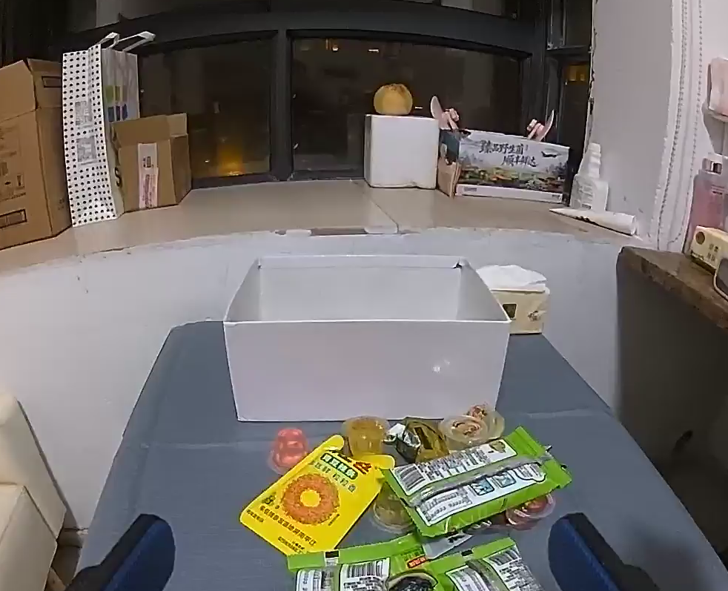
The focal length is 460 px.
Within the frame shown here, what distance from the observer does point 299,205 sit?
90.1cm

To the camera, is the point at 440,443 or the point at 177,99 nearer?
the point at 440,443

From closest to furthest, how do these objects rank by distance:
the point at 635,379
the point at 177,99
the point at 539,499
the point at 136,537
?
the point at 136,537, the point at 539,499, the point at 635,379, the point at 177,99

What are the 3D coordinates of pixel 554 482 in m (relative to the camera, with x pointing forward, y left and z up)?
(0.340, -0.164, -0.153)

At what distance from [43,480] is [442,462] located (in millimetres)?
880

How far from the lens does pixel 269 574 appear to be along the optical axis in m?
0.294

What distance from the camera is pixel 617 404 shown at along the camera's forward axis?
997 mm

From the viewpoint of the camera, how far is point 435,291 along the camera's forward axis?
25.03 inches

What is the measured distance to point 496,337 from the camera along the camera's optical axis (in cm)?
44.2

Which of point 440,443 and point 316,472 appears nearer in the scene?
point 316,472

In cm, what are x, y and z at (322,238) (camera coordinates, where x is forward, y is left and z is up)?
(71.9, 6.6, 9.1)

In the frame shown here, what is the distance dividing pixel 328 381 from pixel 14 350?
655 mm

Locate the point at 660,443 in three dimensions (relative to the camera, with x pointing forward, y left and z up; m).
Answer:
(1.110, -0.901, -0.399)

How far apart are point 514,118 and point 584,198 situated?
42.7cm

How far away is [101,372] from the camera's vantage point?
72.4 cm

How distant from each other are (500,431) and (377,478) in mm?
150

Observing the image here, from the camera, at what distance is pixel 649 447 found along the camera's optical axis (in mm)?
1109

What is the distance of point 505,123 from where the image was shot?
126.2 cm

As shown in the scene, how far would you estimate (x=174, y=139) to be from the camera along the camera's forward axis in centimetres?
92.6

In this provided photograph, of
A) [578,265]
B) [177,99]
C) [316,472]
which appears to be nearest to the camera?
[316,472]

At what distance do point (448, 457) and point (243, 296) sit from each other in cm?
30.2

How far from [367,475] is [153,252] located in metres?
0.505

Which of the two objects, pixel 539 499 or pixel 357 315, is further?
pixel 357 315
